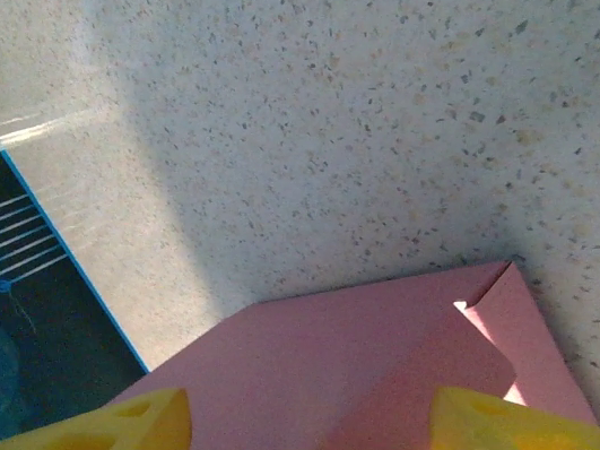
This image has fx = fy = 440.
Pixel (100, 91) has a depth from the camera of 32.8 centimetres.
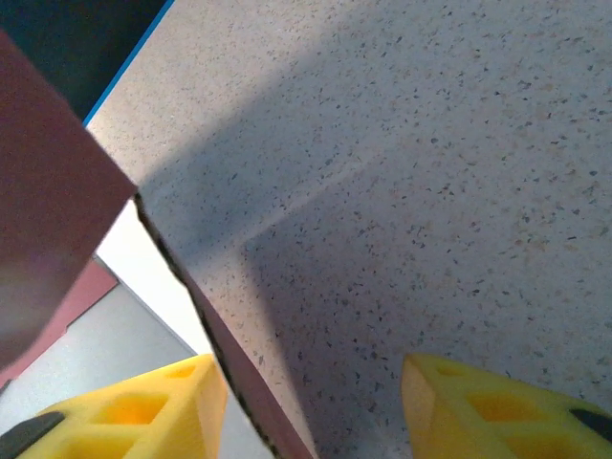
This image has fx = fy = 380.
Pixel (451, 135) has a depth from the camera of 17.7 centimetres.
